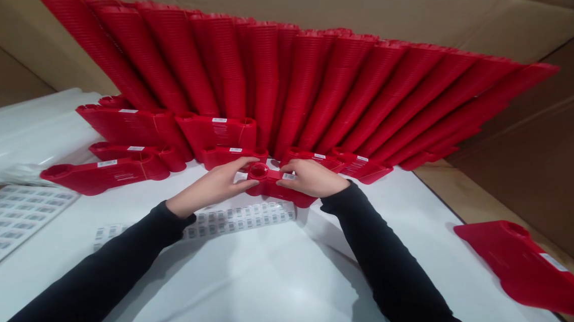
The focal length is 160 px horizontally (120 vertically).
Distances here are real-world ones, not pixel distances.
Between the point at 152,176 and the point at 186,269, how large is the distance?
239mm

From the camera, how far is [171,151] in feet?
1.029

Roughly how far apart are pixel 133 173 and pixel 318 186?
360 mm

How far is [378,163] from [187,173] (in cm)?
45.1

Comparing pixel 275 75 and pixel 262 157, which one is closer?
pixel 275 75

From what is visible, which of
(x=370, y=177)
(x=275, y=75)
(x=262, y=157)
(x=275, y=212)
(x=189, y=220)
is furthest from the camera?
(x=370, y=177)

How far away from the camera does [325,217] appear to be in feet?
1.124

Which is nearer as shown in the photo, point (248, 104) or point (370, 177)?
point (248, 104)

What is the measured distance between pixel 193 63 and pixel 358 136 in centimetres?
37.9

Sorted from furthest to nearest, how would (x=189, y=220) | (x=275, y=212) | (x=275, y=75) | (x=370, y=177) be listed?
(x=370, y=177) → (x=275, y=212) → (x=275, y=75) → (x=189, y=220)

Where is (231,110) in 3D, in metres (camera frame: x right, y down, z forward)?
(-0.108, -0.130, 0.295)

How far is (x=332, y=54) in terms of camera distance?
24.7 cm

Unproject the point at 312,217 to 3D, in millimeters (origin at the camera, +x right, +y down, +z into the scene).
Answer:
(50, 153, 338)

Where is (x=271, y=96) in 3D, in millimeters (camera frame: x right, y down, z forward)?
(-30, -160, 291)

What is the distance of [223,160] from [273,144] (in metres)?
0.140

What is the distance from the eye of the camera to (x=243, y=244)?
0.275 m

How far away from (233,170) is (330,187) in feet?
0.473

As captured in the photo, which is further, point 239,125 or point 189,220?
point 239,125

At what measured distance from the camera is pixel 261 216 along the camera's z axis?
0.980 ft

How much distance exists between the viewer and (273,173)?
0.946ft

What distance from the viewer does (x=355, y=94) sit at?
303 mm

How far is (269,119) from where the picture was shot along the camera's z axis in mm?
334

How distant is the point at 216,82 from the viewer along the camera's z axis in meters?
0.261
